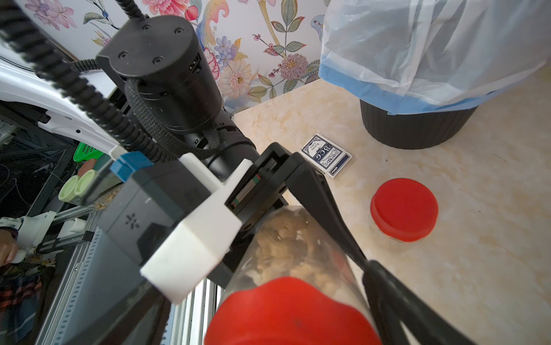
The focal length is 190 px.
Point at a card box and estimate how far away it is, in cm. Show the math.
Pixel: (327, 155)
Edge pixels: (308, 140), (342, 167)
Span in the image = sqrt((342 - 308)^2 + (167 - 140)^2) = 43 px
True span: about 10.3 cm
Depth = focal length * true span / span in the image = 190 * 10.3 / 43 = 45.5 cm
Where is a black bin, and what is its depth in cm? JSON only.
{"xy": [411, 128], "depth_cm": 33.4}
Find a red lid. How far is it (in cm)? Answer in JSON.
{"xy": [292, 310], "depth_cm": 6.0}
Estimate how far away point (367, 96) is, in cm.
27.7
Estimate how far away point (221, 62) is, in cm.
60.0
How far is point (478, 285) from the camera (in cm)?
26.8
